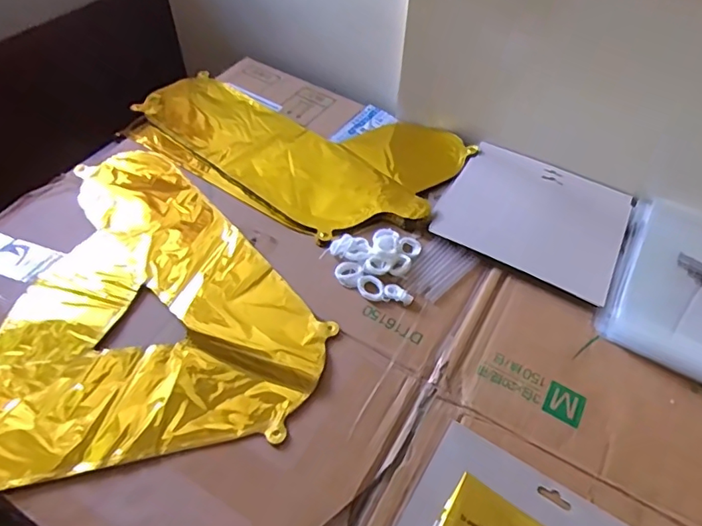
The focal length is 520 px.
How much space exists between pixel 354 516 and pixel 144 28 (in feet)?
3.308

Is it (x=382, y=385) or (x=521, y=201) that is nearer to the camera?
(x=382, y=385)

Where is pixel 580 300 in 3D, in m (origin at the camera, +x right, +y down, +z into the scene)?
(0.242, 0.039, 0.538)

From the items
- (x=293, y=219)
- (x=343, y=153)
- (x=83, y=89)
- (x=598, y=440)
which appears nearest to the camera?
(x=598, y=440)

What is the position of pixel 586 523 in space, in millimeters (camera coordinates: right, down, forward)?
(184, 202, 405)

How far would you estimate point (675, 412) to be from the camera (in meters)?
0.465

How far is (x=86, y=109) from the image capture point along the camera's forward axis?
106.4 cm

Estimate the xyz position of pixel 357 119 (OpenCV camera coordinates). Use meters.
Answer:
(0.011, -0.201, 0.719)

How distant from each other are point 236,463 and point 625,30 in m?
0.618

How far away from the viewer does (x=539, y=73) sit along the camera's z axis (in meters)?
0.627

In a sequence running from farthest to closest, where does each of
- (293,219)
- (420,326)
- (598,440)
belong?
(293,219) > (420,326) > (598,440)

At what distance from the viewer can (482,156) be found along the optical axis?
0.653 m

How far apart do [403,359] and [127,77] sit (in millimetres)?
917

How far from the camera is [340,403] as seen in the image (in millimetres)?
462

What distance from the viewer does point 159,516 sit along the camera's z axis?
411 millimetres

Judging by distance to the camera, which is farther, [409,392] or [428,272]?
[428,272]

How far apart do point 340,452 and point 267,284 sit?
0.181m

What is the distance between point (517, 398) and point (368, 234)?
228mm

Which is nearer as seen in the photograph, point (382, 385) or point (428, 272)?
point (382, 385)

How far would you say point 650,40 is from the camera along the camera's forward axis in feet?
1.915

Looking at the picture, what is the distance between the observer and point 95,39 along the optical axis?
983 mm

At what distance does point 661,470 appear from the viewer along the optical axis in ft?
1.419

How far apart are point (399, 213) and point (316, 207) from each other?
0.094 m
